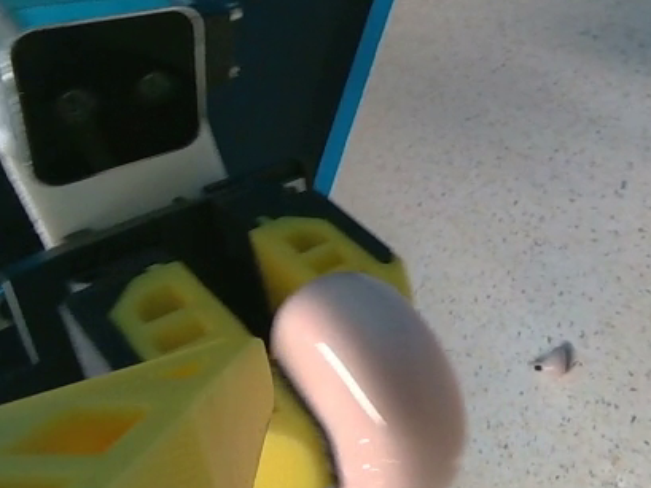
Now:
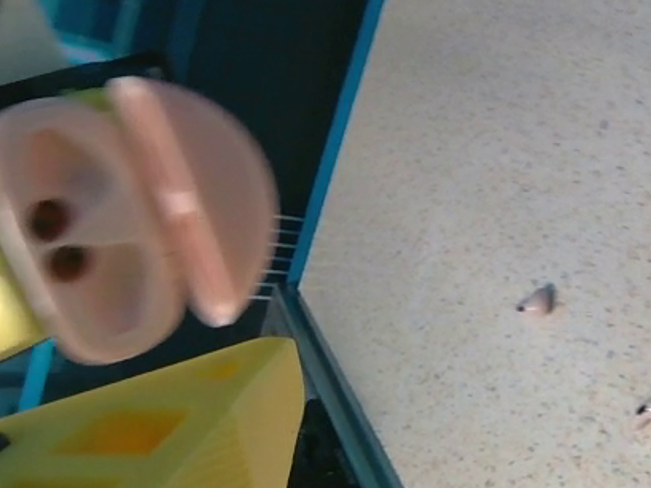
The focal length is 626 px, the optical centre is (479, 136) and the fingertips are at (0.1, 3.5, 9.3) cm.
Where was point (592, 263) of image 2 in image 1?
[613, 324]
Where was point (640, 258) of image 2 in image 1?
out of view
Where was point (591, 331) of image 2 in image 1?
[612, 394]
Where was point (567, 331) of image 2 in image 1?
[586, 392]
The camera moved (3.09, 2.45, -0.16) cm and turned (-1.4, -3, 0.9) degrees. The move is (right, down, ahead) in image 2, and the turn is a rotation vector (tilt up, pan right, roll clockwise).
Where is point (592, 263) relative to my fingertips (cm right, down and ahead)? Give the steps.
Same point in image 1: (613, 324)
Lens distortion: small
Corrected for the turn = (613, 324) rotated by (1.4, 3, -0.9) degrees = (649, 307)
Shift in x = 649 - 592 = 57 px
Pixels from centre = 649 - 479 = 170 px
Depth = (focal length · move right - pixels from centre · move ahead) / shift = (626 · 3.09 - 170 · (-0.16)) / 57 = (1934.34 - (-27.2)) / 57 = 1961.54 / 57 = 34.4 cm
Right of the camera = (x - centre x) · depth / focal length = (592 - 479) · 34.4 / 626 = 6.2 cm
Down from the camera = (y - centre y) · depth / focal length = (263 - 136) · 34.4 / 626 = 7.0 cm
Offset = (right, down, depth) - fingertips = (6.2, 7.0, 34.4) - (0.1, 3.5, 9.3) = (6.1, 3.5, 25.1) cm
Between the fingers? no
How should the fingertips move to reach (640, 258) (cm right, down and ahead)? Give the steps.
Same point in image 1: out of view, so can't triangulate
Depth ≈ 31.5 cm
Right of the camera = (x - centre x) · depth / focal length = (640 - 479) · 31.5 / 626 = 8.1 cm
Down from the camera = (y - centre y) · depth / focal length = (258 - 136) · 31.5 / 626 = 6.1 cm
Offset = (right, down, depth) - fingertips = (8.1, 6.1, 31.5) - (0.1, 3.5, 9.3) = (8.0, 2.6, 22.2) cm
Between the fingers? no
